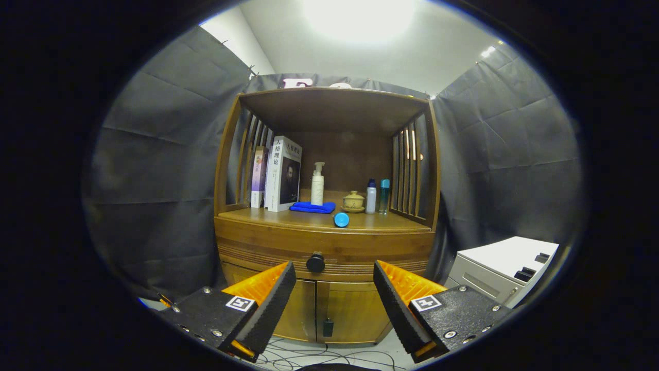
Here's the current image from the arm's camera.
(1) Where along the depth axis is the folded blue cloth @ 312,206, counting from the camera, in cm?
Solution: Maybe 55.2 cm.
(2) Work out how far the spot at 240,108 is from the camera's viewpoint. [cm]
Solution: Around 37.5 cm.
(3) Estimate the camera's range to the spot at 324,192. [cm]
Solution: The depth is 71.5 cm.
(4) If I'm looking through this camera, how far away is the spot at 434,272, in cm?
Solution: The depth is 105.6 cm.
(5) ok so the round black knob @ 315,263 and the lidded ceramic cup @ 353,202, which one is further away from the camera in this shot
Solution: The lidded ceramic cup is further.
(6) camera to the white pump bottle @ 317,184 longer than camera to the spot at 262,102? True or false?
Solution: True
